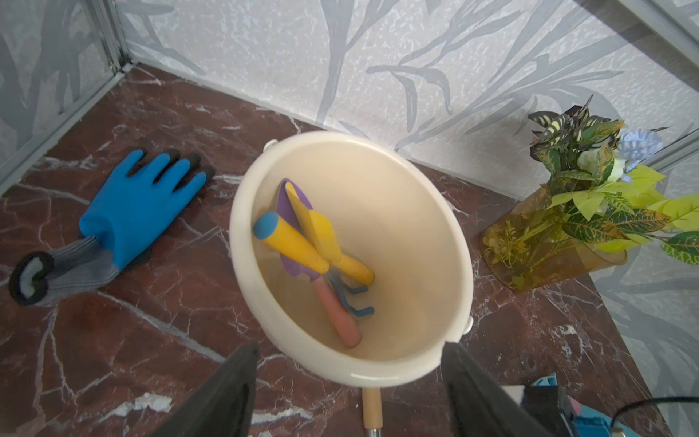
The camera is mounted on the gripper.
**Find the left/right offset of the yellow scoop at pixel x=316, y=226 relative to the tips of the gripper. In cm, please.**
Left by 2.7 centimetres.

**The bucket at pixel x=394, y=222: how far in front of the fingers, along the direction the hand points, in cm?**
21.8 centimetres.

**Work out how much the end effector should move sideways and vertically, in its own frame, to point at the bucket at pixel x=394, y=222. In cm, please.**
Right by 6.0 centimetres / down by 6.0 centimetres.

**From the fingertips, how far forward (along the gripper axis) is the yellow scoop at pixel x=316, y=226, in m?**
0.128 metres.

